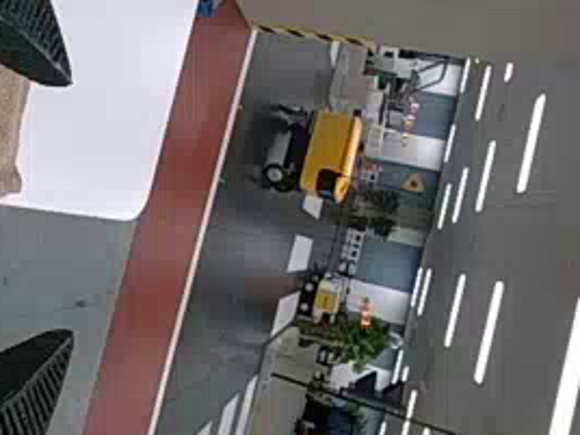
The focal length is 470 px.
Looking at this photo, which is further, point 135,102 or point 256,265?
point 256,265

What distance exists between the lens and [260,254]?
4.904 metres

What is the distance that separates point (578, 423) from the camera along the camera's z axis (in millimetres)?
3369

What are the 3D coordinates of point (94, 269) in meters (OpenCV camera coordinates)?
(-0.813, 0.215, 1.901)

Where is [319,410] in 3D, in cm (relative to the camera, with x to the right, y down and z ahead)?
(73.8, 504.5, 1248.6)

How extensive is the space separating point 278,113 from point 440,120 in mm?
10975

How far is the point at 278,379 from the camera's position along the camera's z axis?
7.748 m

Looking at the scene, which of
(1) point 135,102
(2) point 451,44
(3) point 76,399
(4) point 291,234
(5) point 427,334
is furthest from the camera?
(5) point 427,334

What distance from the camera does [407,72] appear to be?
10.712 metres

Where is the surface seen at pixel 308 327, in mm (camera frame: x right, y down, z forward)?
(309, 1965, 8476)

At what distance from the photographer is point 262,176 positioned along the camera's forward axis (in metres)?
4.266

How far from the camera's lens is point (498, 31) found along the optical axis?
2.373 meters

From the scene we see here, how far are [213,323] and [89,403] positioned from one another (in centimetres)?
164.9

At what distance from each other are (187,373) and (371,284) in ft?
40.746

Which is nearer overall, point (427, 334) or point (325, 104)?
point (325, 104)

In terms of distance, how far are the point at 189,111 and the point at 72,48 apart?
2.178 metres

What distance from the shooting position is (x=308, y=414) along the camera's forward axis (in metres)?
12.581

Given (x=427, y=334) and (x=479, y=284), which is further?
(x=427, y=334)

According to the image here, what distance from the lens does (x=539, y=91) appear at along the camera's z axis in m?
6.388

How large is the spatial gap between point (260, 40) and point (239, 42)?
461 millimetres

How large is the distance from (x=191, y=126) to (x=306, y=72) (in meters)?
2.795

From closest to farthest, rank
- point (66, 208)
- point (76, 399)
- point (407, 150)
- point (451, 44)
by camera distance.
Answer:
point (66, 208) < point (76, 399) < point (451, 44) < point (407, 150)

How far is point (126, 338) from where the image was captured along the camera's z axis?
2.399 meters
